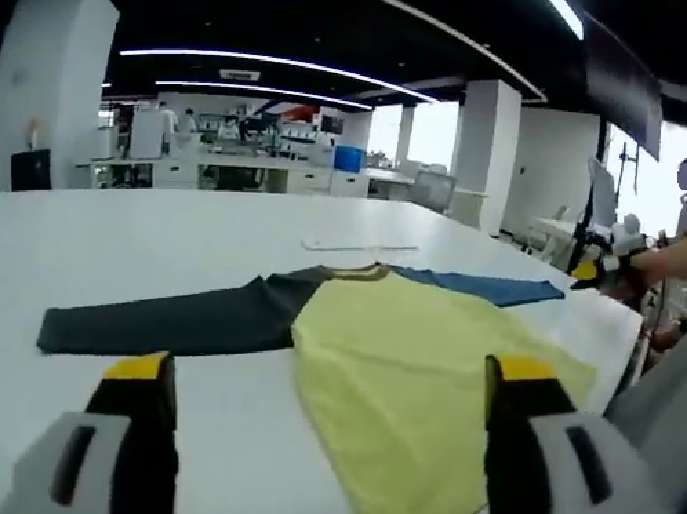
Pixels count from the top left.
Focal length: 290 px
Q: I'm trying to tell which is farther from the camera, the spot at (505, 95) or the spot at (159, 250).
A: spot at (505, 95)
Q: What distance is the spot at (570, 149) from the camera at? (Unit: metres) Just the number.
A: 3.596
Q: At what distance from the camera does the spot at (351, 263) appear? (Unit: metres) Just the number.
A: 0.568
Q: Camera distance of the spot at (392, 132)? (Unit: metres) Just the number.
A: 5.791
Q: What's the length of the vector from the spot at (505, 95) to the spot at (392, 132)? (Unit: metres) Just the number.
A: 2.675
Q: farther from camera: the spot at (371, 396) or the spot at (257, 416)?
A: spot at (371, 396)
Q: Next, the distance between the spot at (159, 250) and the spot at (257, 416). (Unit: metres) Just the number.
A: 0.397
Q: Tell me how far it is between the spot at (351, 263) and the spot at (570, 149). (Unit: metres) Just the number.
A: 5.258
